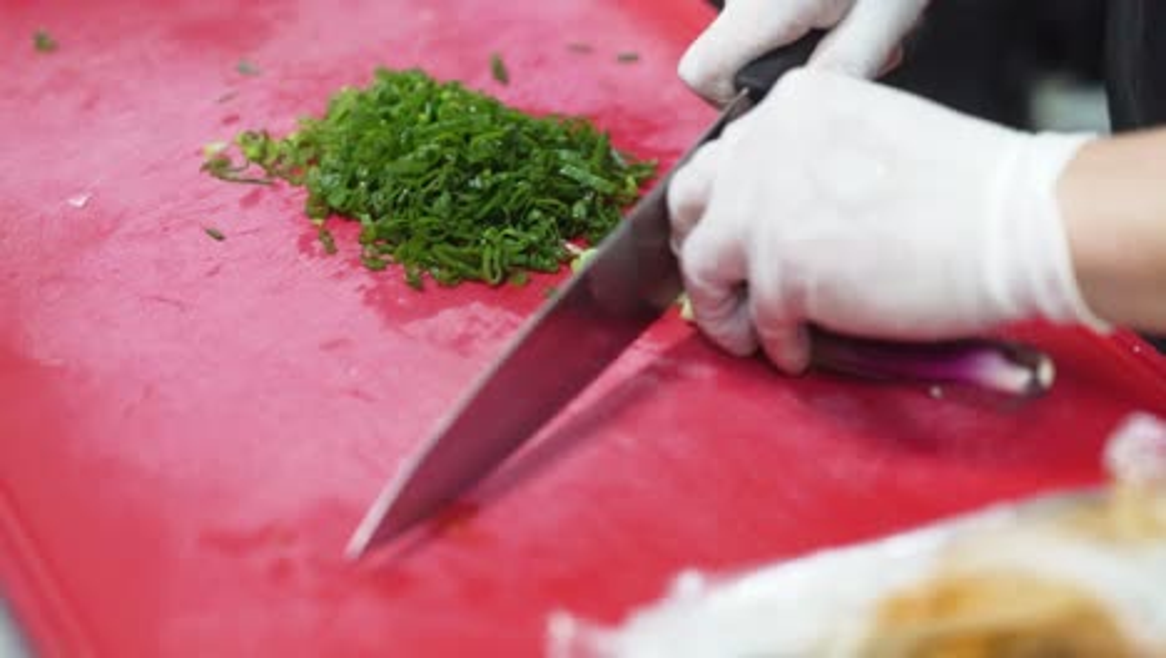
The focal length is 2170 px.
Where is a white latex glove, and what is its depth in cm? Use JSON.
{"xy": [868, 220], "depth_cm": 73.6}
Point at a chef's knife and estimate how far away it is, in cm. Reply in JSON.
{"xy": [579, 347], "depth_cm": 78.0}
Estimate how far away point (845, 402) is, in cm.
80.6
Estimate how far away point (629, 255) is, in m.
0.787
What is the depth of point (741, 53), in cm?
84.0
